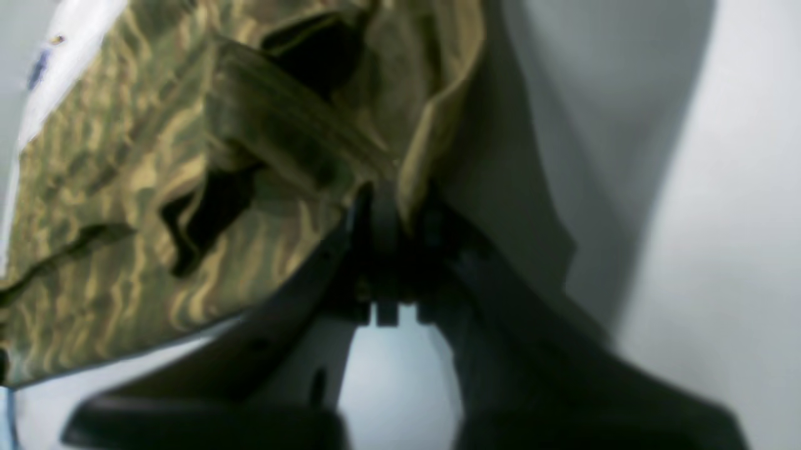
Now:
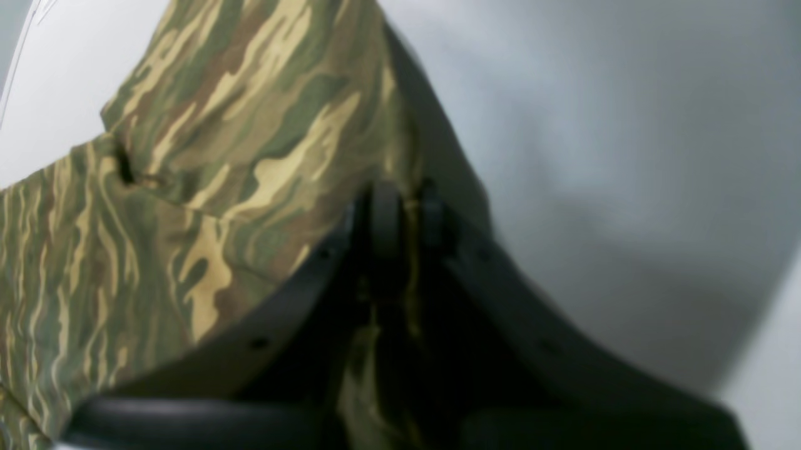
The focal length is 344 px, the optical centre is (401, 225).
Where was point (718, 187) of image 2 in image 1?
[598, 159]
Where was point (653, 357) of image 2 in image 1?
[578, 301]
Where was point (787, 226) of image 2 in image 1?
[652, 178]
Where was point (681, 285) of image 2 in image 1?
[587, 239]
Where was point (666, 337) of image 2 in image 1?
[584, 282]
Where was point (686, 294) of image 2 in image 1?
[592, 245]
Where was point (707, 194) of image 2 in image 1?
[592, 166]
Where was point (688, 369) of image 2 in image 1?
[605, 304]
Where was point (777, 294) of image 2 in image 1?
[656, 230]
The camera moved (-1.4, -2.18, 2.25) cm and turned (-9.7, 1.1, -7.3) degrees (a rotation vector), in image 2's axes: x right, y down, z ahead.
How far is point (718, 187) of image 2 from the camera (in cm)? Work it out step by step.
In image 1: (598, 159)
Lens distortion: small
Corrected for the turn = (598, 159) rotated by (9.7, -1.1, 7.3) degrees = (608, 124)
Disparity in x = 608 - 718 = -110 px
Pixels from centre = 608 - 401 = 207 px
Depth = (focal length · move right - pixels from centre · move ahead) / disparity = (344 · (-1.4) - 207 · 2.25) / (-110) = (-481.6 - 465.75) / (-110) = -947.35 / (-110) = 8.6 cm
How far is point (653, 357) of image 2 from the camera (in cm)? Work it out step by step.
In image 1: (578, 301)
Lens distortion: small
Corrected for the turn = (578, 301) rotated by (9.7, -1.1, 7.3) degrees = (558, 262)
Disparity in x = 558 - 653 = -95 px
Pixels from centre = 558 - 401 = 157 px
Depth = (focal length · move right - pixels from centre · move ahead) / disparity = (344 · (-1.4) - 157 · 2.25) / (-95) = (-481.6 - 353.25) / (-95) = -834.85 / (-95) = 8.8 cm
